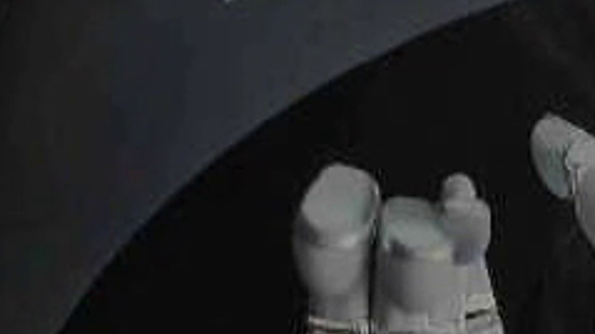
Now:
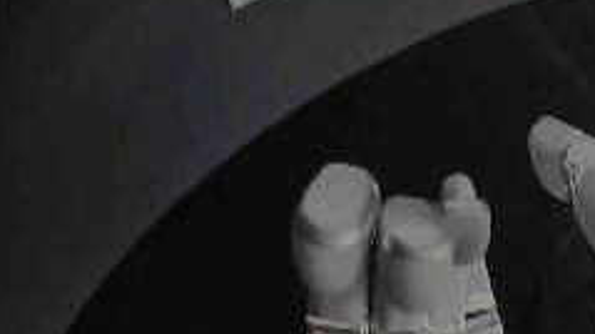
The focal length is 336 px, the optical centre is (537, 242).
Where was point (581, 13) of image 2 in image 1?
[582, 11]
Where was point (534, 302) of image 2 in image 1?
[534, 301]
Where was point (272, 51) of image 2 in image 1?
[267, 45]
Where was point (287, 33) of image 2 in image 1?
[282, 27]
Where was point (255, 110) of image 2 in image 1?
[250, 106]
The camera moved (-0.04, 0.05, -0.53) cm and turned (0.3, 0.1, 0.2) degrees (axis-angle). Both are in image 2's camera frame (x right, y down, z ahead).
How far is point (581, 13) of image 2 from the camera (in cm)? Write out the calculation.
Match in image 1: (582, 11)
Lens distortion: too large to triangulate
Depth ≈ 92.6 cm
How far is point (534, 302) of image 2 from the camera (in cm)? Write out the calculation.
Match in image 1: (534, 301)
Lens distortion: too large to triangulate
Depth ≈ 60.6 cm
